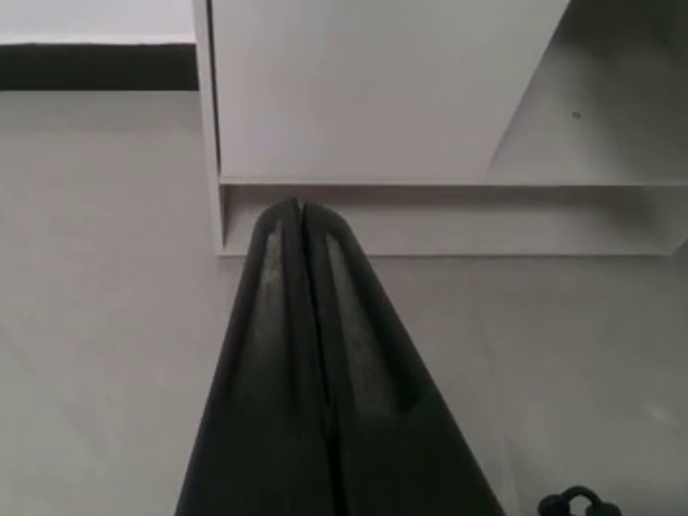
Q1. quick q: point [95, 306] under 20 cm from the cam? Answer yes or no.
A1. No

Q2. closer to camera: point [677, 497] or point [594, 285]?
A2. Point [677, 497]

Q3. Compute the norm of the vector from point [406, 165] to point [201, 225]. Report lengths in centimetres.
A3. 20.9 cm

Q4. Along the viewing direction, how far away is point [72, 288]? Report lengths in centimetres.
A4. 52.3 cm

Q5. What is the distance between the camera and point [406, 165]? Report lengths in centimetres.
A5. 47.7 cm

